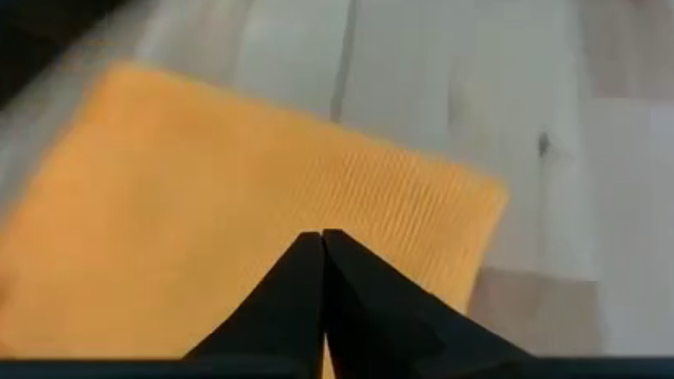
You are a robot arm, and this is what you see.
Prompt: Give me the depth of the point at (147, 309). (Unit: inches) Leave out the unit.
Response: 6.5

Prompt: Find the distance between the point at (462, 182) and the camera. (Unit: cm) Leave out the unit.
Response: 18.6

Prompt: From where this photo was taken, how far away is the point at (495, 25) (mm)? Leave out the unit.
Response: 226

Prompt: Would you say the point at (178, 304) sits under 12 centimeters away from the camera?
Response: Nope.

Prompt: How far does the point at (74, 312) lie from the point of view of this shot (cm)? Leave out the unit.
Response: 16.4

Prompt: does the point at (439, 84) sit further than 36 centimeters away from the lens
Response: Nope.

